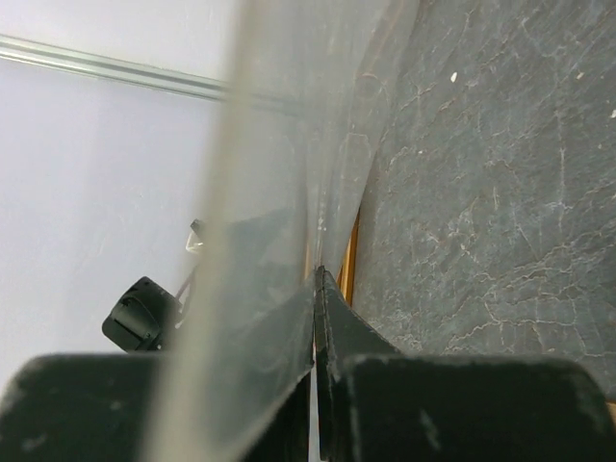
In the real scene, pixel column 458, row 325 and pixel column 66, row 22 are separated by 81 cm, point to point.
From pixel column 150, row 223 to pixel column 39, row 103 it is 28 cm.
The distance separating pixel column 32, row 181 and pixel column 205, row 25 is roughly 40 cm.
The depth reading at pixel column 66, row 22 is 71 cm.
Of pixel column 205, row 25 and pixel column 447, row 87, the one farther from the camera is pixel column 205, row 25.
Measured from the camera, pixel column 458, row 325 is 21 cm away.
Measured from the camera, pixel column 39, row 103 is 72 cm away.
